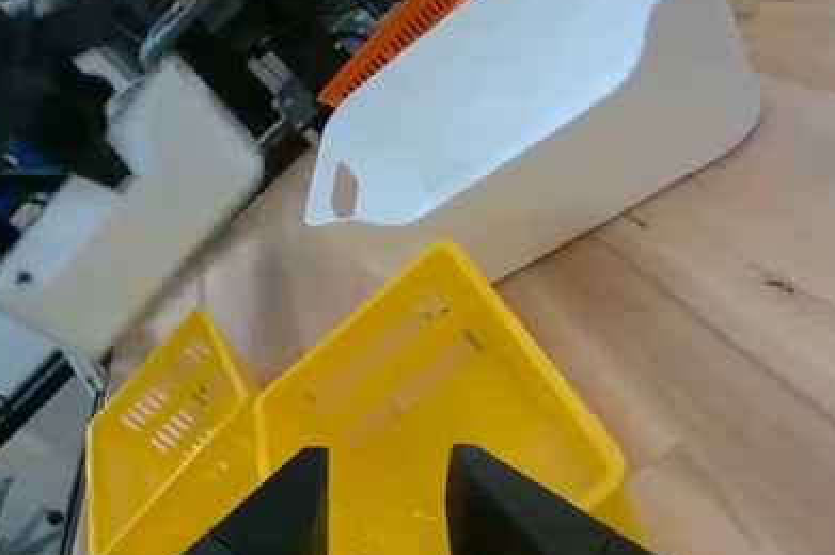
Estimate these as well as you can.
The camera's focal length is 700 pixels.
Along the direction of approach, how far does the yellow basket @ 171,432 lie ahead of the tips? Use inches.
12.0 inches forward.
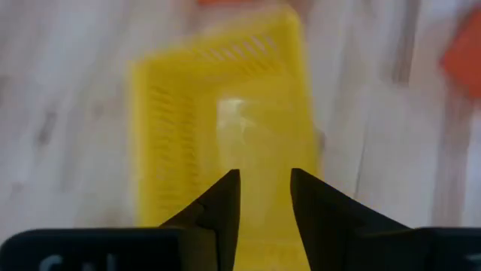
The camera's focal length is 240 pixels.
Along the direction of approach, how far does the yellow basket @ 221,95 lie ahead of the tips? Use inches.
4.8 inches forward.
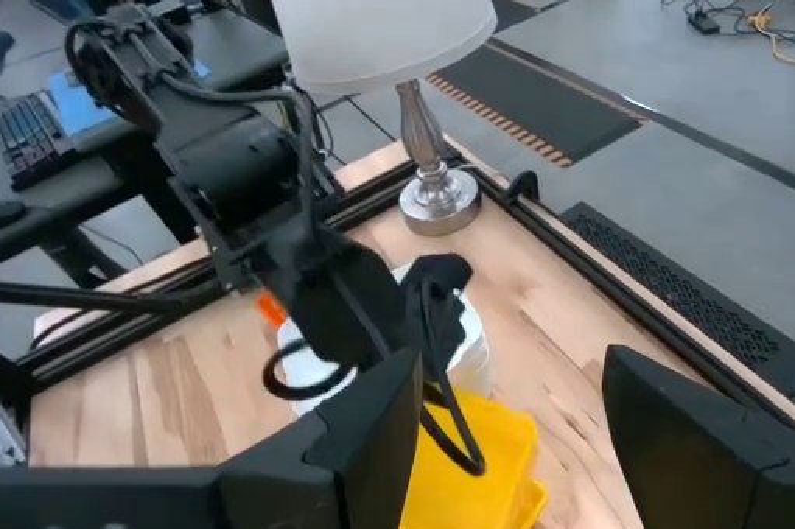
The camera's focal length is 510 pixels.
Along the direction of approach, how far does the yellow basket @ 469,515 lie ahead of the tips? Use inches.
10.7 inches forward.
